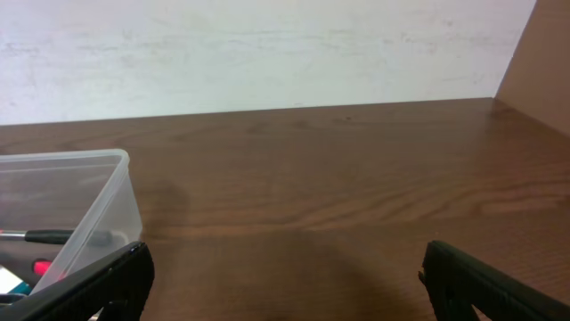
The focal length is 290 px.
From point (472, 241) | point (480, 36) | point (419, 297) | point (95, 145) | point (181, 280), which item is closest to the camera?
point (419, 297)

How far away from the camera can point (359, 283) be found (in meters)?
0.272

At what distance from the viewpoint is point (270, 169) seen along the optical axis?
432mm

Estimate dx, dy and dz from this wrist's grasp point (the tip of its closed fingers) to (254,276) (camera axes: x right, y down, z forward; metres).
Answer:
(-0.027, 0.080, 0.187)

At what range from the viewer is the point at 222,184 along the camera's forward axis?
1.335 feet

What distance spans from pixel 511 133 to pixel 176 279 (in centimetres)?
58.6

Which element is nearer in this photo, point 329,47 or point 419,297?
point 419,297

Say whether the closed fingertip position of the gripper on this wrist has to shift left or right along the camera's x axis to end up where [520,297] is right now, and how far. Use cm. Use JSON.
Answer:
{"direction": "right", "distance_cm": 5.1}

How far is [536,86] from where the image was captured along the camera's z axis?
55.5cm

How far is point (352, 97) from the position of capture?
2.020ft

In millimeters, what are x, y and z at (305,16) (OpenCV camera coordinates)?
(41, -256, 516)

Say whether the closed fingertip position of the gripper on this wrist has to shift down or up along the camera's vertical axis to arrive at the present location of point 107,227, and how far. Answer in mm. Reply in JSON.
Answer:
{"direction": "down", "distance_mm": 24}

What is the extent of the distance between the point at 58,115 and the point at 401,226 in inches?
26.03

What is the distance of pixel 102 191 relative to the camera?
24.6 centimetres

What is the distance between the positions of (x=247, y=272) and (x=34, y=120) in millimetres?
585

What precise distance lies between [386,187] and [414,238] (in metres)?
0.089

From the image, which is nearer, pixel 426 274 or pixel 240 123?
pixel 426 274

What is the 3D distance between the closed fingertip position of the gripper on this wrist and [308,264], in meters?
0.212

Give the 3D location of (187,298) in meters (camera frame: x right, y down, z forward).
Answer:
(-0.087, 0.127, 0.264)

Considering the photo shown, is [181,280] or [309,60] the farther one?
[309,60]

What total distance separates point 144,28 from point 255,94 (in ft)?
0.747

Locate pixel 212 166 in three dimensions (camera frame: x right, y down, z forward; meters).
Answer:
(-0.107, 0.011, 0.444)

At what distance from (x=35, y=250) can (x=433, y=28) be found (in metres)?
0.703

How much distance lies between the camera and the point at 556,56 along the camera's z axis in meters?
0.519

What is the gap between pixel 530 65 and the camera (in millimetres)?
565

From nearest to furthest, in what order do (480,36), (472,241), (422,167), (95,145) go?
(472,241), (422,167), (95,145), (480,36)

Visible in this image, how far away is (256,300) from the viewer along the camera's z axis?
0.261m
